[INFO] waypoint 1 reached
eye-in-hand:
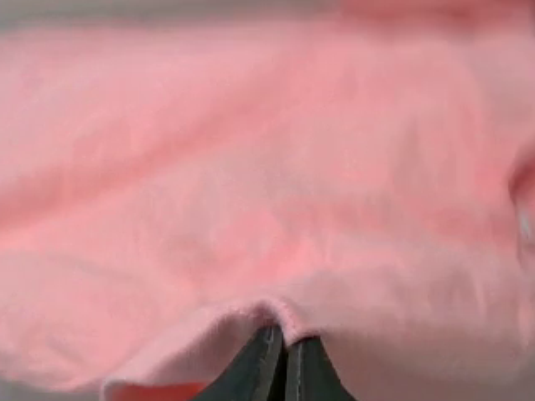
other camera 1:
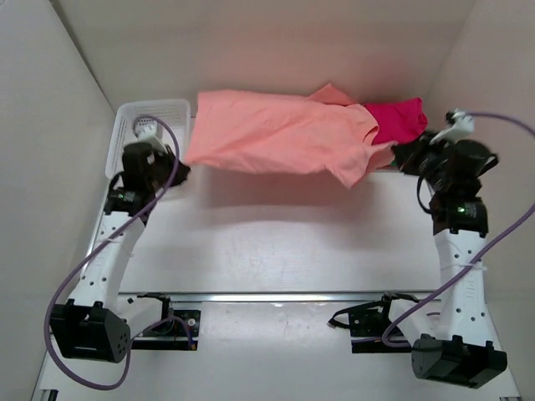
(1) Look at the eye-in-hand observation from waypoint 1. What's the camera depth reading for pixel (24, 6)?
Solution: 27.7 inches
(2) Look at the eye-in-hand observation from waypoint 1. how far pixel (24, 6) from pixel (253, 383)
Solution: 26.9 inches
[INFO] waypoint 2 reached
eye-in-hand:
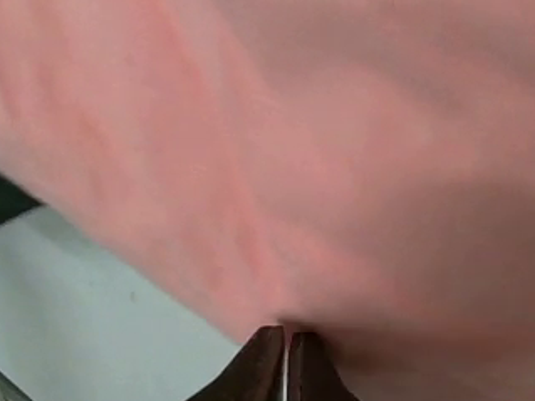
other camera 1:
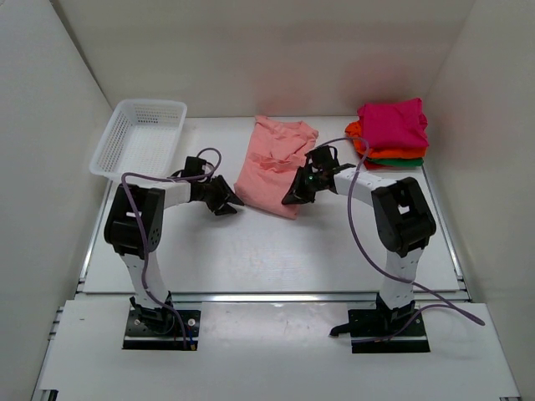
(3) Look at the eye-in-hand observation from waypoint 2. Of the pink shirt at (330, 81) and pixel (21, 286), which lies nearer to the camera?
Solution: The pink shirt at (330, 81)
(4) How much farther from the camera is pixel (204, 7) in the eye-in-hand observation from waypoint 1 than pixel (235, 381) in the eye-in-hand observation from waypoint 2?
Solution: 22.2 inches
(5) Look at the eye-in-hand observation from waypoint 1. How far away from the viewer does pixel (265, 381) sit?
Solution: 4.2 inches
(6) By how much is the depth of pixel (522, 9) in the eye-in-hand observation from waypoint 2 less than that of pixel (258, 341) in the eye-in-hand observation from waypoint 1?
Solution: 1.2 inches
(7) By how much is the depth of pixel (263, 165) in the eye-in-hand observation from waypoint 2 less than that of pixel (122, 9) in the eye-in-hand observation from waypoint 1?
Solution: 21.4 inches
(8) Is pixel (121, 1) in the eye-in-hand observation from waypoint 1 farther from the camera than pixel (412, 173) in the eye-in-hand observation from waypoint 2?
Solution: Yes
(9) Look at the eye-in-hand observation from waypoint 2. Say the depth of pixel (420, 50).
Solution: 4.5 inches
